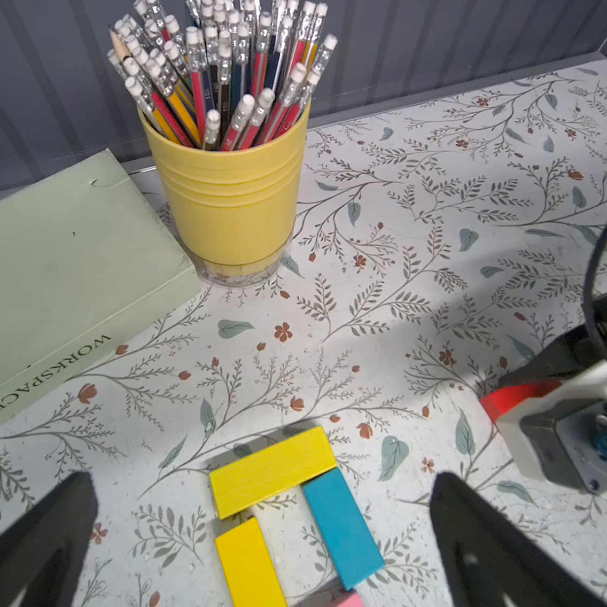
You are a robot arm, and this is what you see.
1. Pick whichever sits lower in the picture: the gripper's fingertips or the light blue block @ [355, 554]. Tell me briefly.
In the picture, the light blue block @ [355, 554] appears lower than the gripper's fingertips.
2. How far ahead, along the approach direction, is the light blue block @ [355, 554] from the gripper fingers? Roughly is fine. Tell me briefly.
About 71 mm, forward only.
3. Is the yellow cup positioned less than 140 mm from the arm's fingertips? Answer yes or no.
no
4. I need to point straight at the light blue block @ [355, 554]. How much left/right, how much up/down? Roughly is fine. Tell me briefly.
Shift it 61 mm to the right and 163 mm down.
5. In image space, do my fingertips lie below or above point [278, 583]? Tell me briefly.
The fingertips appear above point [278, 583] in the shot.
